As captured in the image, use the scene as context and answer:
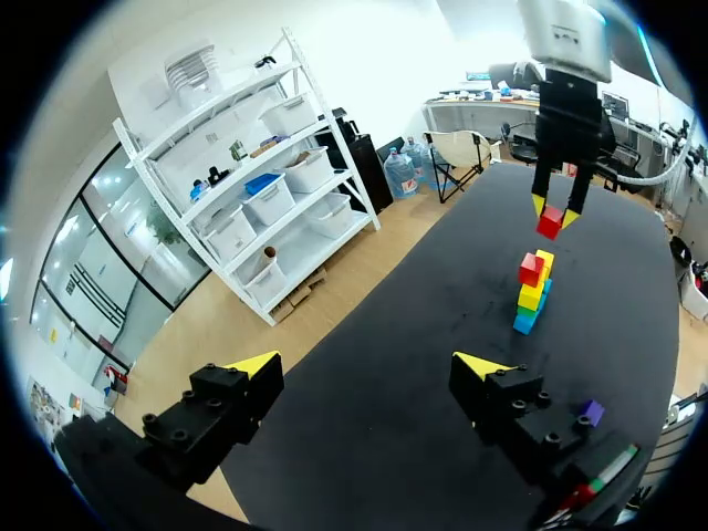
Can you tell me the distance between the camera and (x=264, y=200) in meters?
1.21

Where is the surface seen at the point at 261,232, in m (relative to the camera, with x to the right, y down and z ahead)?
(-0.618, -0.226, 1.289)

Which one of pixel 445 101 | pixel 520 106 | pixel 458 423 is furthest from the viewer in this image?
pixel 445 101

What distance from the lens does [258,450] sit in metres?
0.29

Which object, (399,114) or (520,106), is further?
(399,114)

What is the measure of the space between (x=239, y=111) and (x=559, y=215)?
6.050 ft

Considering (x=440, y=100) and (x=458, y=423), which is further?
(x=440, y=100)

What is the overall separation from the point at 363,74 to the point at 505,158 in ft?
5.16

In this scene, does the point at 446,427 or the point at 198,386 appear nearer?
the point at 198,386

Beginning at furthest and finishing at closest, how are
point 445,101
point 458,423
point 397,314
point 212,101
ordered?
1. point 445,101
2. point 212,101
3. point 397,314
4. point 458,423

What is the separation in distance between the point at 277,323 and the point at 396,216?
1274mm

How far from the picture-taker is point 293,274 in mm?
1572

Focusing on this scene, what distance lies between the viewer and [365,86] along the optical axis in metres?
1.74

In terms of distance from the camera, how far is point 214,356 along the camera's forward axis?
1490mm

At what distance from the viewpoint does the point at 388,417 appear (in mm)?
291

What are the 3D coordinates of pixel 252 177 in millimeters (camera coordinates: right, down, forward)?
(-812, -675, 1457)

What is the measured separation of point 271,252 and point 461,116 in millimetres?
3001

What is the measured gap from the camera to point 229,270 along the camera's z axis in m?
1.21

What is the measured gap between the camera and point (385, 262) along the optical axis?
5.183ft

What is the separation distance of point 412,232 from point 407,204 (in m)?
0.43

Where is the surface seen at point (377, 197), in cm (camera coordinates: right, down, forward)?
(11.2, -63.1, 194.5)

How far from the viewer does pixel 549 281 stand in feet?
0.98

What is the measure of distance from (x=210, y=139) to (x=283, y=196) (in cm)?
75.6
